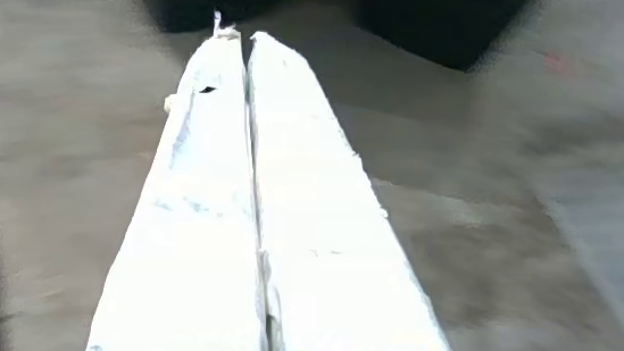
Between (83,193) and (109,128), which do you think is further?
(109,128)

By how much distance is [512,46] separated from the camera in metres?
1.417

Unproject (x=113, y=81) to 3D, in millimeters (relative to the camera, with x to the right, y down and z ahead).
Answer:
(-301, -140, 1075)

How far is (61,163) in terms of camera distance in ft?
3.096

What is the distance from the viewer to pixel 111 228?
0.902 meters

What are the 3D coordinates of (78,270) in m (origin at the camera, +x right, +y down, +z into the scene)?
(-0.276, 0.115, 0.850)

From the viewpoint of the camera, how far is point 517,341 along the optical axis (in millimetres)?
975

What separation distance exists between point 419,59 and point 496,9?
0.160 metres

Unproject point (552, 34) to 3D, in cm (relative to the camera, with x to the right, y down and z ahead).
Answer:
(44.8, -27.2, 148.8)

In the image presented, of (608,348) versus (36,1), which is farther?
(36,1)

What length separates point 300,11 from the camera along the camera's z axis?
1.317m

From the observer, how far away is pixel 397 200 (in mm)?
1073

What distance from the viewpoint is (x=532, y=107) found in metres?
1.308

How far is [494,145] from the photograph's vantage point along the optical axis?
47.71 inches

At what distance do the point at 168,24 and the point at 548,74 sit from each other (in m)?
0.680

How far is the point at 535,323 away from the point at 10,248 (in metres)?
0.653

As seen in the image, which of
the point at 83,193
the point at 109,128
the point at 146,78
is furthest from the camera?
the point at 146,78

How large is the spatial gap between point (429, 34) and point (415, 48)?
0.041m

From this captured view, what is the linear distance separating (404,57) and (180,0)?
41.1cm

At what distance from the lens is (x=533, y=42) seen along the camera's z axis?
4.755 ft

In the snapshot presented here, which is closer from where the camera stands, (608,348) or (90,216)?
(90,216)

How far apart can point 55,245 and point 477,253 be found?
556 mm

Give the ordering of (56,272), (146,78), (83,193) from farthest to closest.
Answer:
(146,78), (83,193), (56,272)
